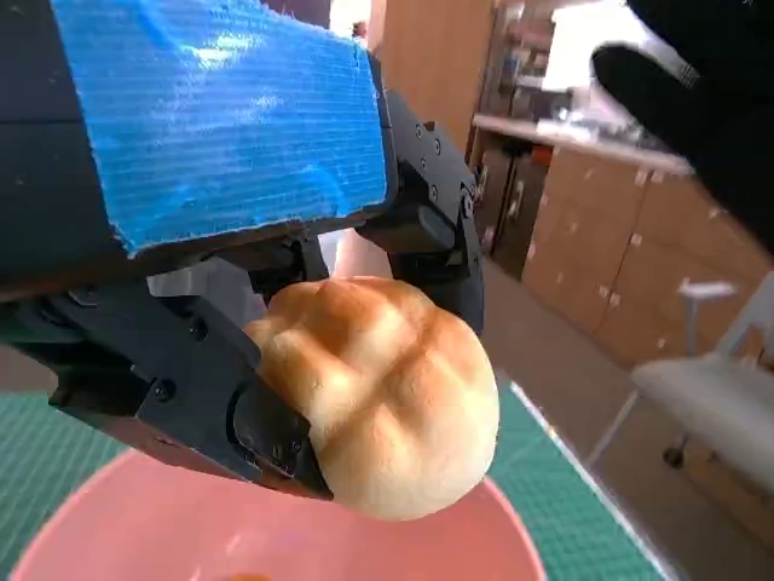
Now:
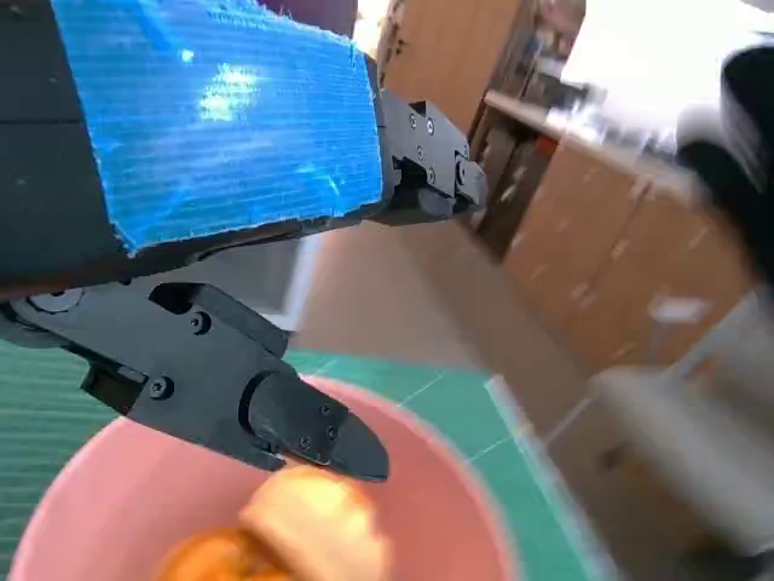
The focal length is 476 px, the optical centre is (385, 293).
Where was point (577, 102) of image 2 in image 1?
[563, 110]
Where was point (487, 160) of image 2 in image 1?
[487, 181]
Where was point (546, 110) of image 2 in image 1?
[534, 123]
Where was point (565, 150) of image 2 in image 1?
[561, 153]
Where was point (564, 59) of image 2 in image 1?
[542, 72]
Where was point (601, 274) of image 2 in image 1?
[623, 268]
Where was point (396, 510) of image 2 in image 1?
[422, 522]
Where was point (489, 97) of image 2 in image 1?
[478, 120]
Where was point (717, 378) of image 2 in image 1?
[769, 351]
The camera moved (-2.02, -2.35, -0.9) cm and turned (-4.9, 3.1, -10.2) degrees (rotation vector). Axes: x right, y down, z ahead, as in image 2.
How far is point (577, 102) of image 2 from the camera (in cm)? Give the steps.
Match in image 1: (563, 110)
Lens distortion: small
Corrected for the turn = (563, 110) rotated by (4.9, -3.1, 10.2) degrees = (573, 99)
Disparity in x = 573 - 577 = -4 px, too small to triangulate
Depth: about 281.4 cm
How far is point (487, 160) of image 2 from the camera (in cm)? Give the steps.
Match in image 1: (487, 181)
Lens distortion: small
Corrected for the turn = (487, 181) rotated by (4.9, -3.1, 10.2) degrees = (484, 157)
Disparity in x = 484 - 487 = -3 px, too small to triangulate
Depth: about 322.9 cm
